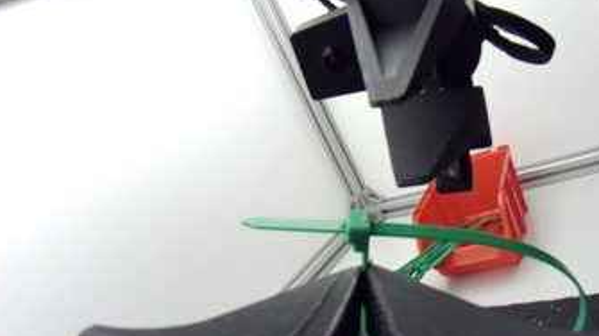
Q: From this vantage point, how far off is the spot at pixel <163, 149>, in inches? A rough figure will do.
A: 28 in
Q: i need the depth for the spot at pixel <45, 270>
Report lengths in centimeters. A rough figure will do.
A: 51 cm
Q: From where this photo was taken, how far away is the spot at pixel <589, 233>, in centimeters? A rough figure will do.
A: 49 cm
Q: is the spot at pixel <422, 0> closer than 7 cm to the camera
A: no
